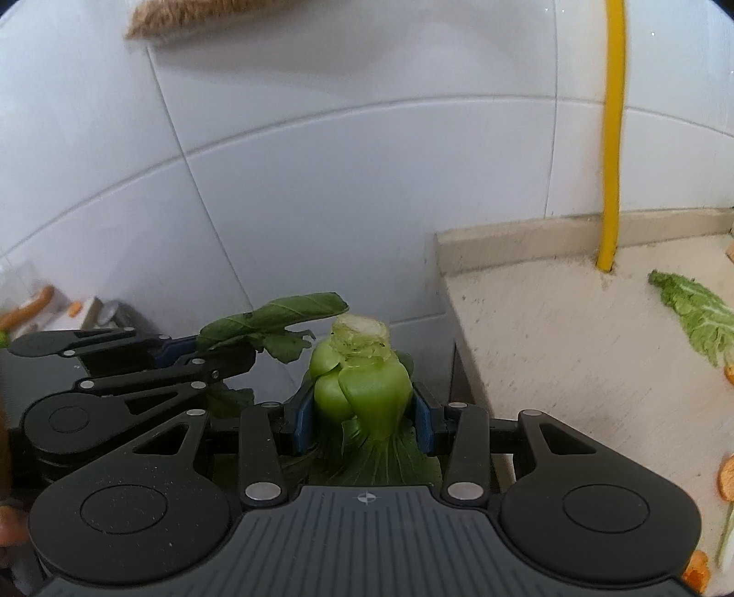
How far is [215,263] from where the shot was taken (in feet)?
1.024

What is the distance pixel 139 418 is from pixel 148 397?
0.053ft

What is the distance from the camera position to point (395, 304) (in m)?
0.374

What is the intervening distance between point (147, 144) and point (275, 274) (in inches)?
6.99

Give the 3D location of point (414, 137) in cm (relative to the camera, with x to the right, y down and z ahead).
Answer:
(3.7, -13.9, 24.6)

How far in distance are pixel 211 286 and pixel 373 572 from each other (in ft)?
1.124

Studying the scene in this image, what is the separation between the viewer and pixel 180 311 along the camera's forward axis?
0.350m

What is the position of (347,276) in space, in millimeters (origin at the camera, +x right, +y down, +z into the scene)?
(-21, -36, 341)

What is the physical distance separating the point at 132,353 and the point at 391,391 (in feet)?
0.498

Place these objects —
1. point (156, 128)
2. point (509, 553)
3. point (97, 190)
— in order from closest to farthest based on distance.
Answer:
point (509, 553)
point (156, 128)
point (97, 190)

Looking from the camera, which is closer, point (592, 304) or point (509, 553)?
point (509, 553)

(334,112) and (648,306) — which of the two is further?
(648,306)

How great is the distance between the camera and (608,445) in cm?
18.6

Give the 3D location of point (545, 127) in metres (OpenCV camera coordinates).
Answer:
(0.156, -0.162, 0.240)

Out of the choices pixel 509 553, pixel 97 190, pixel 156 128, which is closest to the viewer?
pixel 509 553

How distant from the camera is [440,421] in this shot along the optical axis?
0.321ft

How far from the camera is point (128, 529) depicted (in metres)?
0.038

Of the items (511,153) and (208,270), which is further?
(208,270)

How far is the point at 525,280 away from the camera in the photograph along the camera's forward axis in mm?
308

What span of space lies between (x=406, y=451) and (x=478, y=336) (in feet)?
0.594

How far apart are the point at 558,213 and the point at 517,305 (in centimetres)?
11.4

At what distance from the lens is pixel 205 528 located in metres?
0.044

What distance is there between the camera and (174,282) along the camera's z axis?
321 mm
